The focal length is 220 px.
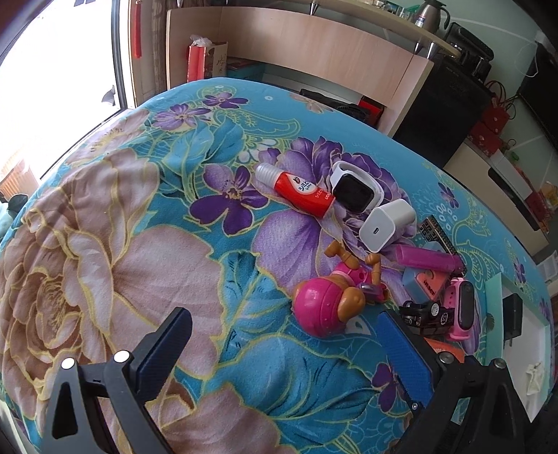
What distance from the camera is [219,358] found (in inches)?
4.57

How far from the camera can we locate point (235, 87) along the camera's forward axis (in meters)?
0.32

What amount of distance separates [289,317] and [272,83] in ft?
5.63

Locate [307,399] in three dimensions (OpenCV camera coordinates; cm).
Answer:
(1.8, 10.8, 10.9)

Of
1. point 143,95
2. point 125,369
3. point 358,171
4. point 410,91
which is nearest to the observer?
point 125,369

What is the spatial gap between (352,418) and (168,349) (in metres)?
0.13

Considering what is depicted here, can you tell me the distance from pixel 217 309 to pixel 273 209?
0.10 m

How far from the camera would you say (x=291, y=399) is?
0.355 ft

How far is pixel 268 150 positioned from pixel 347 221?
113mm

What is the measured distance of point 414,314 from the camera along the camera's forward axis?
13.8cm

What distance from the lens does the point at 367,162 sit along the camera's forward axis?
0.27 meters

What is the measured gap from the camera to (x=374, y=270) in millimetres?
151

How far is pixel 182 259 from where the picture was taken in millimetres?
149

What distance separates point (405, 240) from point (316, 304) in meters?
0.15

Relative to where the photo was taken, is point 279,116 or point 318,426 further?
point 279,116

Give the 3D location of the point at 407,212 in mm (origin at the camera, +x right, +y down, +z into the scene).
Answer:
(115, -15, 177)

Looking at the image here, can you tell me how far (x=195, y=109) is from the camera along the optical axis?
26.3 centimetres

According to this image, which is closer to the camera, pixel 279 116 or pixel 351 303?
pixel 351 303

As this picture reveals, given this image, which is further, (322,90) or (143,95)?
(322,90)

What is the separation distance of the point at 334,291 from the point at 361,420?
100 mm

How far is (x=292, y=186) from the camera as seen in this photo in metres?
0.19

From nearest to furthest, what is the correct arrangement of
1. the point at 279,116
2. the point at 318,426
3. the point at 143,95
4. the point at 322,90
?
the point at 318,426 → the point at 279,116 → the point at 143,95 → the point at 322,90

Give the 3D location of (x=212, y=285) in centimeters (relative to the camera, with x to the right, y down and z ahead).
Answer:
(-4.5, 3.9, 14.3)
